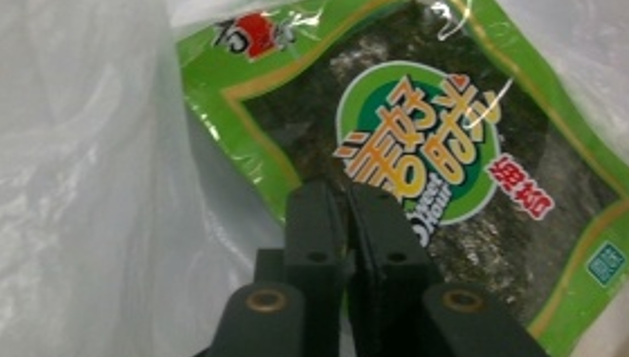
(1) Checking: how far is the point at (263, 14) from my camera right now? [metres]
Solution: The depth is 0.132 m.
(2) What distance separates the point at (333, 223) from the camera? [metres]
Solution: About 0.090 m from the camera.
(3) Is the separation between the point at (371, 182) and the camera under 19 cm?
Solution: yep
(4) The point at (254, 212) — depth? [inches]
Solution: Looks like 5.5 in.
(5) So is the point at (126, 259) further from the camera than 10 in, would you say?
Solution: nope
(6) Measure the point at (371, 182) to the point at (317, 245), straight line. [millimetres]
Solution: Around 53 mm, point to point.
